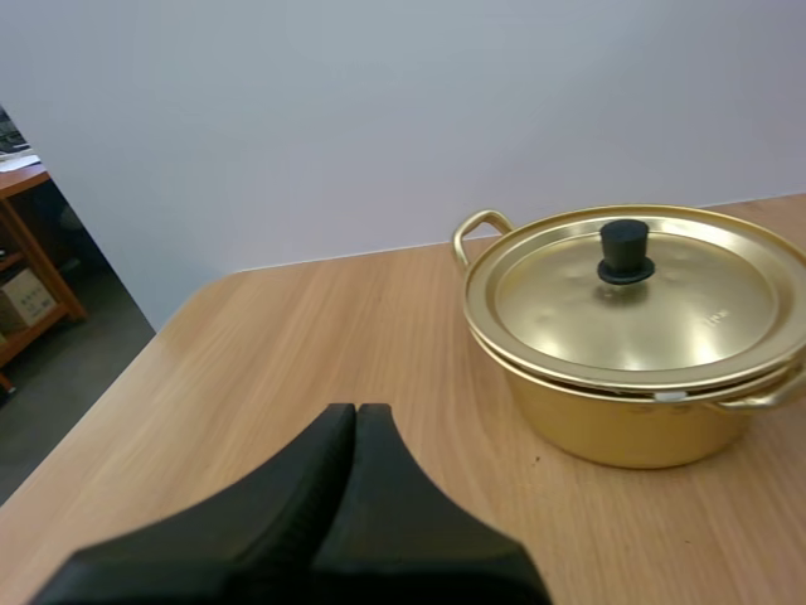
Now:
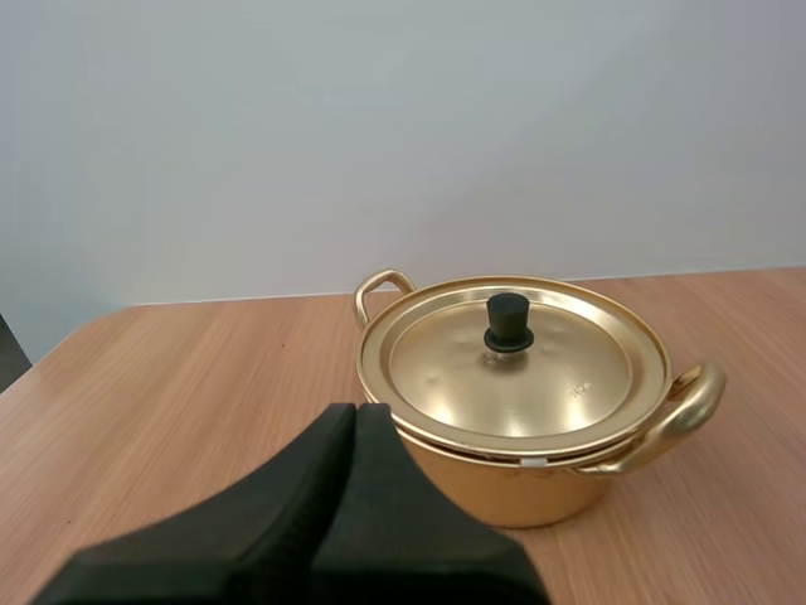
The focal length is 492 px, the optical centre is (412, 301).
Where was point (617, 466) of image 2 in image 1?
[769, 400]
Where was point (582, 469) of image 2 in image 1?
[725, 403]
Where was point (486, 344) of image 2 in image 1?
[601, 277]
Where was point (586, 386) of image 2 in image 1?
[722, 314]
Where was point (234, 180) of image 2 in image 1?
[319, 138]
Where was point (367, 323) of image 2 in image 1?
[468, 265]
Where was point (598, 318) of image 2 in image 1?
[731, 243]
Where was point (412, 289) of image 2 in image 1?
[512, 228]
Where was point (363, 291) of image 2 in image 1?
[461, 233]
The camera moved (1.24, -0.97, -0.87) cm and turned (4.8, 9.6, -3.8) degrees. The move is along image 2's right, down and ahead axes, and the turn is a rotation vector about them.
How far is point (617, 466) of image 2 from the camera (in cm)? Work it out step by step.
Same point in image 1: (769, 400)
Lens distortion: small
Corrected for the turn = (769, 400) rotated by (-4.8, -9.6, 3.8) degrees = (654, 451)
Shift in x = 654 − 617 = 37 px
Pixels from centre = 654 − 412 = 242 px
Depth = (focal length × move right − pixels from centre × move ahead) ÷ shift = (492 × 1.24 − 242 × (-0.87)) ÷ 37 = (610.08 − (-210.54)) ÷ 37 = 820.62 ÷ 37 = 22.2 cm
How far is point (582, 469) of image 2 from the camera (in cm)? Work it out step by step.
Same point in image 1: (725, 403)
Lens distortion: small
Corrected for the turn = (725, 403) rotated by (-4.8, -9.6, 3.8) degrees = (617, 453)
Shift in x = 617 − 582 = 35 px
Pixels from centre = 617 − 412 = 205 px
Depth = (focal length × move right − pixels from centre × move ahead) ÷ shift = (492 × 1.24 − 205 × (-0.87)) ÷ 35 = (610.08 − (-178.35)) ÷ 35 = 788.43 ÷ 35 = 22.5 cm
